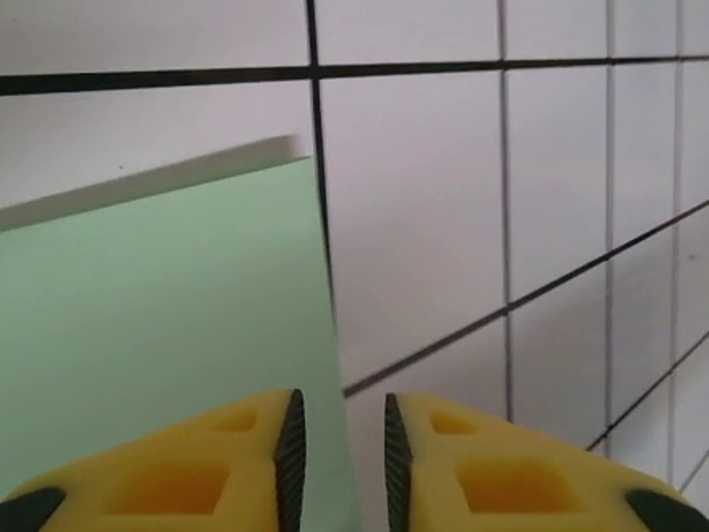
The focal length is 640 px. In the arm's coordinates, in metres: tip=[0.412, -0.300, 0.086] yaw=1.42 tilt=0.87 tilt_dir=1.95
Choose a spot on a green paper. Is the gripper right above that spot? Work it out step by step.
Green paper: at (81, 333)
Where the gripper would land: (109, 323)
Error right in the image ≈ -0.006 m
Error up in the image ≈ -0.001 m
Image right, in the arm's axes = (cos(yaw), sin(yaw)) = (cos(1.42), sin(1.42)) = (0.150, 0.989)
Image up, in the arm's axes = (-sin(yaw), cos(yaw)) = (-0.989, 0.150)
Move = error right × image right + error up × image up = -0.006 × (0.150, 0.989) + (-0.001) × (-0.989, 0.150) = (0.000, -0.006) m
Target = tip + move = (0.412, -0.300) + (0.000, -0.006) = (0.412, -0.306) m
Distance to move = √(0.000² + (-0.006)²) = 0.006 m
Lined up (within 0.02 m)? 0.006 < 0.02, so yes
